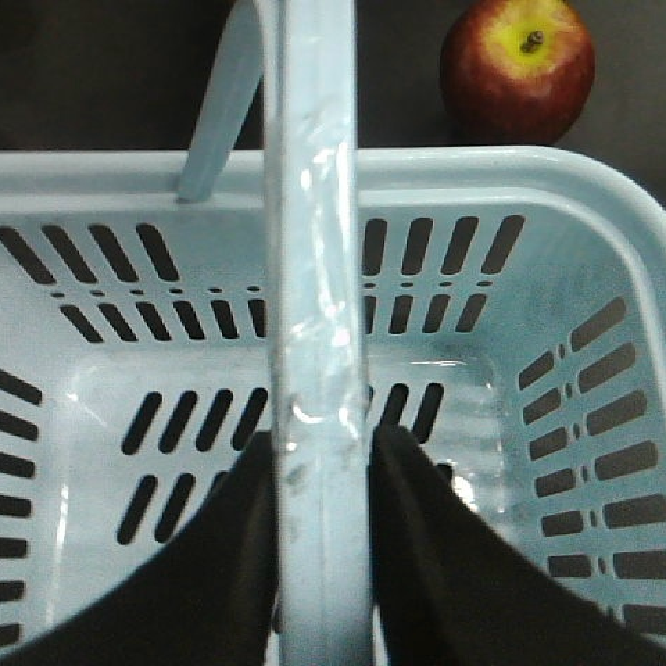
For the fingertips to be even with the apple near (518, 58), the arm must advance 0.241 meters.
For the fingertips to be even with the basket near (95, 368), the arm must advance 0.208 meters.
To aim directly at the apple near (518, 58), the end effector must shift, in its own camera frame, up.
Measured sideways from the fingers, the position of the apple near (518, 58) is 0.091 meters to the right.
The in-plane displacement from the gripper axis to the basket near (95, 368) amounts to 0.113 meters to the left and 0.083 meters down.
